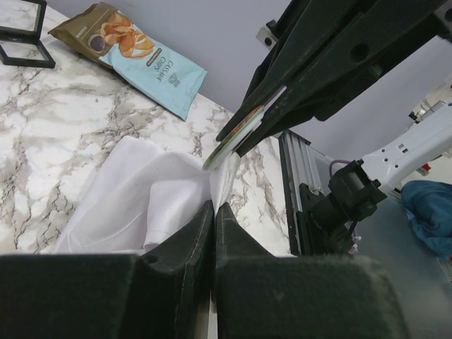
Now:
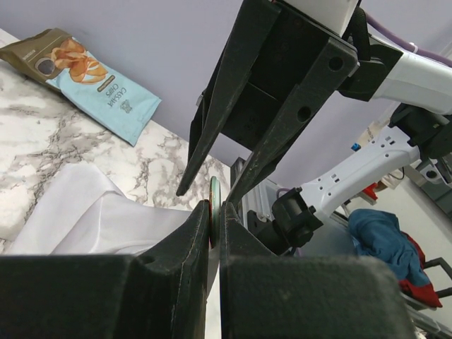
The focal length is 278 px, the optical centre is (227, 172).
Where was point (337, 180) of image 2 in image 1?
[405, 150]
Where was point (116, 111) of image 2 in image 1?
[165, 85]
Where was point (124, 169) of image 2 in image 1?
[179, 145]
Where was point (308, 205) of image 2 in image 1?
[372, 179]
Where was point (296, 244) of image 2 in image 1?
[358, 218]
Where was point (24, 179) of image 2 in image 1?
[92, 157]
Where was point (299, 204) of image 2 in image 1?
[361, 177]
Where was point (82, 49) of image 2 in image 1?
[129, 22]
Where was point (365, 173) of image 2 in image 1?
[441, 142]
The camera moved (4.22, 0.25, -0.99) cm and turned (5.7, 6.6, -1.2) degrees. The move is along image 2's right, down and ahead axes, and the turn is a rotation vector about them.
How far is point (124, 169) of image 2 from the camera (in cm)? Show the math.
Match in image 1: (179, 145)
Lens distortion: small
Corrected for the turn = (179, 145) rotated by (-5.7, -6.6, 1.2) degrees = (146, 171)
Parallax in x = 146 − 124 = 22 px
Pixels from centre = 146 − 227 = -81 px
Depth = (focal length × move right − pixels from centre × move ahead) ÷ parallax = (278 × 4.22 − (-81) × (-0.99)) ÷ 22 = (1173.16 − 80.19) ÷ 22 = 1092.97 ÷ 22 = 49.7 cm
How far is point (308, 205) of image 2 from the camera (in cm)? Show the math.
Match in image 1: (372, 179)
Lens distortion: small
Corrected for the turn = (372, 179) rotated by (-5.7, -6.6, 1.2) degrees = (334, 208)
Parallax in x = 334 − 308 = 26 px
Pixels from centre = 334 − 227 = 107 px
Depth = (focal length × move right − pixels from centre × move ahead) ÷ parallax = (278 × 4.22 − 107 × (-0.99)) ÷ 26 = (1173.16 − (-105.93)) ÷ 26 = 1279.09 ÷ 26 = 49.2 cm
